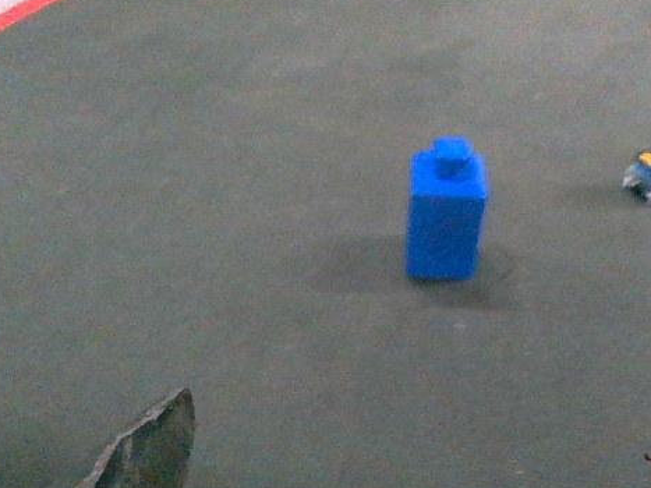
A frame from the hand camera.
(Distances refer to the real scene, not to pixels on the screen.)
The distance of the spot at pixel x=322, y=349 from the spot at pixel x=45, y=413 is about 15.7 cm.
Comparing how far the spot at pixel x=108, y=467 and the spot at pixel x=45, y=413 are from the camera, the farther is the spot at pixel x=45, y=413.
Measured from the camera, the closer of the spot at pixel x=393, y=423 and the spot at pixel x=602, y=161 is the spot at pixel x=393, y=423.
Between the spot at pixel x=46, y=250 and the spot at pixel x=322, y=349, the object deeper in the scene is the spot at pixel x=46, y=250.
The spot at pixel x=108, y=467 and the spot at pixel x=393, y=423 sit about 24.3 cm from each other.
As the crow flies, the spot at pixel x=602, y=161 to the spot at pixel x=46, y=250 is 45.5 cm.
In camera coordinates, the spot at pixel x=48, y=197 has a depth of 47.2 cm.
